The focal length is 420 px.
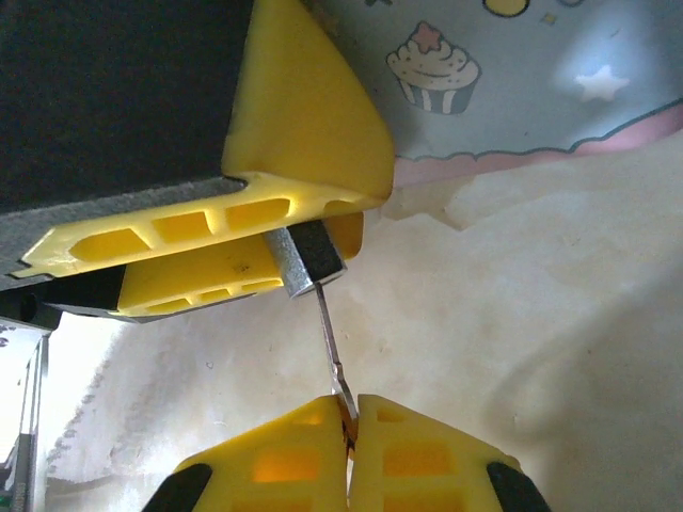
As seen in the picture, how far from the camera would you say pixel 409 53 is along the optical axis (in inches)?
2.83

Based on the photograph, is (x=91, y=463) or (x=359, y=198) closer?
(x=359, y=198)

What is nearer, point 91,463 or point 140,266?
point 140,266

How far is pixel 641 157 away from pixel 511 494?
2.96 inches

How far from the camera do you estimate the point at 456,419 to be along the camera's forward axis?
0.098m

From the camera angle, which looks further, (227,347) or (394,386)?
(227,347)

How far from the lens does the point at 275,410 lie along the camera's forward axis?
14.7 cm

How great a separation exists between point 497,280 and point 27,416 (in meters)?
0.547

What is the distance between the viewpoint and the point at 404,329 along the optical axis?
0.119 metres

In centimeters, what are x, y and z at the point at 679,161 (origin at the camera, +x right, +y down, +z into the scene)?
(6.8, -2.0, 8.3)

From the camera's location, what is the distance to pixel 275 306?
0.173m

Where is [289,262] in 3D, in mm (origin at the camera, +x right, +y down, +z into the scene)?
(-10, 0, 85)

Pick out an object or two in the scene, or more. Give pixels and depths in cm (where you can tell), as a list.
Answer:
- key (332,346)
- padlock (307,259): 7.9 cm

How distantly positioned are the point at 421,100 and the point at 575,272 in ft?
0.163

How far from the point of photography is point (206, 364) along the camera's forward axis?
0.197 m

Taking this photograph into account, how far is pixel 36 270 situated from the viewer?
0.205ft

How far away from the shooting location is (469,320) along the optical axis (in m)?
0.105

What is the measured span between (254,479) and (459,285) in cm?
7.1
